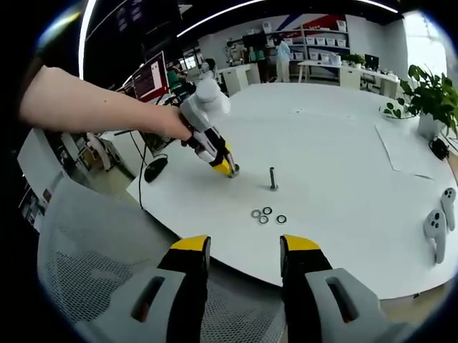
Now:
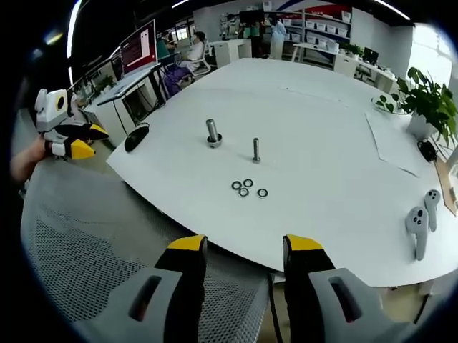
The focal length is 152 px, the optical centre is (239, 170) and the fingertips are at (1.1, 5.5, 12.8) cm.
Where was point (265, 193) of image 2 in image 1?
[283, 219]
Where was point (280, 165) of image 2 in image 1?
[297, 190]
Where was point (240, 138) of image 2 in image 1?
[257, 167]
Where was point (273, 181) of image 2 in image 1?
[290, 206]
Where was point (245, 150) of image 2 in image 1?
[262, 179]
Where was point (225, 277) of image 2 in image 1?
[245, 301]
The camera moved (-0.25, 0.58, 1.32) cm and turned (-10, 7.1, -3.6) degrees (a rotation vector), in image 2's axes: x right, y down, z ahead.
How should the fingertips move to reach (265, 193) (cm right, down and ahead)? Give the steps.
Match in image 1: (283, 219)
Lens distortion: small
Corrected for the turn = (283, 219) rotated by (10, -7.1, 3.6) degrees = (260, 192)
Parallax in x = 260 - 265 = -5 px, too small to triangulate
Depth by eye ≈ 26.6 cm
Right of the camera = (x - centre x) * depth / focal length = (265 - 239) * 26.6 / 152 = 4.5 cm
Down from the camera = (y - centre y) * depth / focal length = (193 - 170) * 26.6 / 152 = 4.0 cm
From the fingertips = (right, down, depth) - fingertips = (4.5, 4.0, 26.6) - (1.1, 5.5, 12.8) = (3.4, -1.5, 13.8) cm
Would the fingertips close on that exact spot? no
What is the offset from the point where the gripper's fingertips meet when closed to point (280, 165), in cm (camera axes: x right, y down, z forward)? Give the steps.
Match in image 1: (297, 190)
Lens distortion: small
Corrected for the turn = (297, 190) rotated by (10, -7.1, 3.6) degrees = (275, 166)
Parallax in x = 275 - 280 = -5 px, too small to triangulate
Depth by eye ≈ 29.9 cm
Right of the camera ≈ 8.3 cm
Down from the camera ≈ -1.1 cm
From the fingertips = (right, down, depth) - fingertips = (8.3, -1.1, 29.9) - (1.1, 5.5, 12.8) = (7.2, -6.6, 17.1) cm
Would the fingertips close on that exact spot? no
